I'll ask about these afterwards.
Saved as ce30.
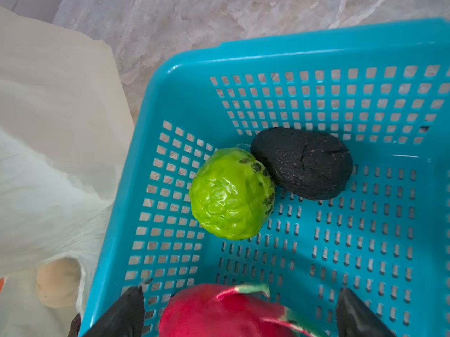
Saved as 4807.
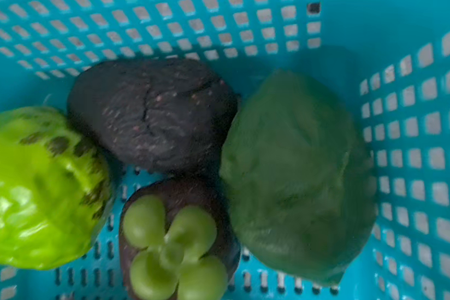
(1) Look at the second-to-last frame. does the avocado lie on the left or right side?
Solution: Right.
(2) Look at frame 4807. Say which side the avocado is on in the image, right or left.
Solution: Left.
